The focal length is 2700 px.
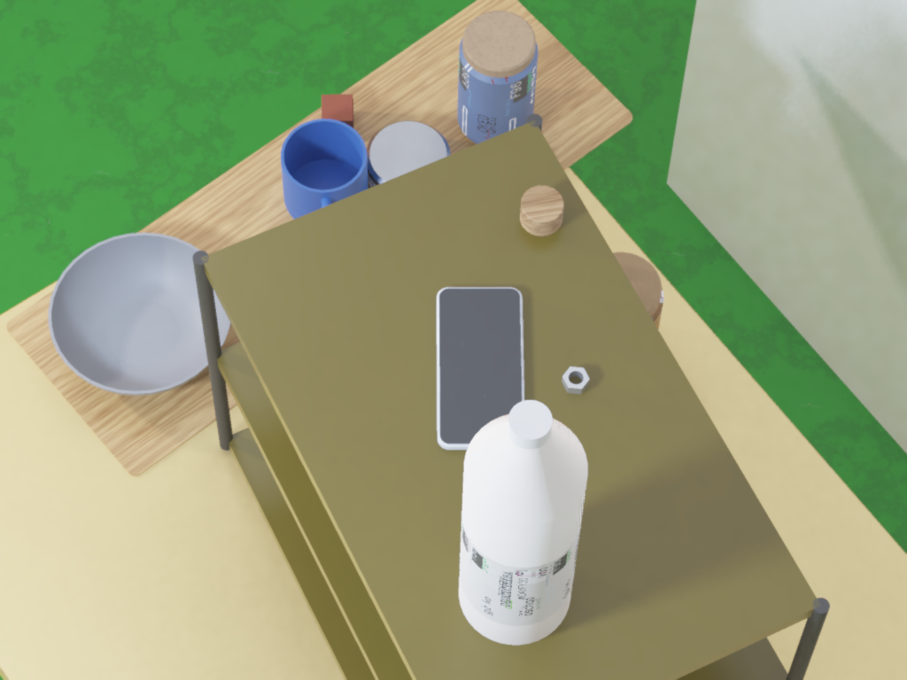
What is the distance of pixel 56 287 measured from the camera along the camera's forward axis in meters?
2.602

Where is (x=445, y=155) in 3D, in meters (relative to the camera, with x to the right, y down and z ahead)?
(-0.008, -0.184, 2.691)

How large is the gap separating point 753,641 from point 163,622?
0.629 m

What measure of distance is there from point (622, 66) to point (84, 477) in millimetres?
1253

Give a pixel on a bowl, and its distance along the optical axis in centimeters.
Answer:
(132, 315), 263.8 centimeters

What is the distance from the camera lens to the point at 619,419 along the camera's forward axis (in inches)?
86.44

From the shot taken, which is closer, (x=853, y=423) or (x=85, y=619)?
(x=85, y=619)

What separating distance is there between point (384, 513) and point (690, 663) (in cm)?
27.0

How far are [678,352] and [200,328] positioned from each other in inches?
18.35

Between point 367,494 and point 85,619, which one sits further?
point 85,619

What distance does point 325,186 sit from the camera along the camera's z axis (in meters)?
2.709

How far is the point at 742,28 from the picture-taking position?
10.037ft

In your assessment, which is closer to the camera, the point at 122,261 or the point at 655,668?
the point at 655,668

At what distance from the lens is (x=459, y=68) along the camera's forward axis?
2.661 m

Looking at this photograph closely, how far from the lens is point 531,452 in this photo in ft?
6.098

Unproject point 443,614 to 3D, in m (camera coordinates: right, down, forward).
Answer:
(-0.008, 0.214, 2.115)

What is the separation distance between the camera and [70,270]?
2613mm

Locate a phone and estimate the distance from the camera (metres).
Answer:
[476, 359], 2.210 metres

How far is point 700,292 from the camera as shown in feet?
11.185
